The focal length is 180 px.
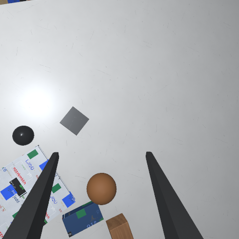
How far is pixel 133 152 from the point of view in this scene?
45.2cm

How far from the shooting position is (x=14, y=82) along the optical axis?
38.0cm

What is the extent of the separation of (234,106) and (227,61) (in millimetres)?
138

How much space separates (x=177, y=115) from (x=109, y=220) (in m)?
0.32

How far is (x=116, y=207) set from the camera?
16.96 inches

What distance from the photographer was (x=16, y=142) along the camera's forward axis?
0.34 meters

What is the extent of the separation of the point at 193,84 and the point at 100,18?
31.1cm

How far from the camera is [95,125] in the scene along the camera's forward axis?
16.86 inches

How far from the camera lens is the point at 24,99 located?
1.263ft

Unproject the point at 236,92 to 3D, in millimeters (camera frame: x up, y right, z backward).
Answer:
(79, 347, -556)

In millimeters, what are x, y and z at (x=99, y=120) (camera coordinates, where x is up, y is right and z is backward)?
(-3, -51, -432)

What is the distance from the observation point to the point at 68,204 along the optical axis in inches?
15.11

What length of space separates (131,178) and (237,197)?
328 mm

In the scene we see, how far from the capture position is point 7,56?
0.38 meters

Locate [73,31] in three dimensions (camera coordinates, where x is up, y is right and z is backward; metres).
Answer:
(0.217, -0.114, -0.426)

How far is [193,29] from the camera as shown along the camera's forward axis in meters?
0.53
